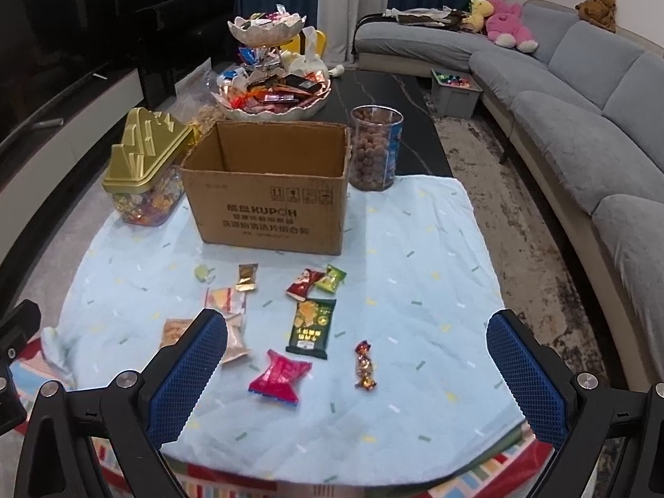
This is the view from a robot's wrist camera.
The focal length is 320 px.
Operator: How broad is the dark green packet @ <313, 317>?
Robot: Looks like 4.9 cm.
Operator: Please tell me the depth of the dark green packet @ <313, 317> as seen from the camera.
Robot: Estimated at 40.6 cm.
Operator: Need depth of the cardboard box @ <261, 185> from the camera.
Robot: Roughly 40.2 cm from the viewpoint.
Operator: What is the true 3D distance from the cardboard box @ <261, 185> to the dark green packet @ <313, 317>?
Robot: Somewhere around 18.5 cm.
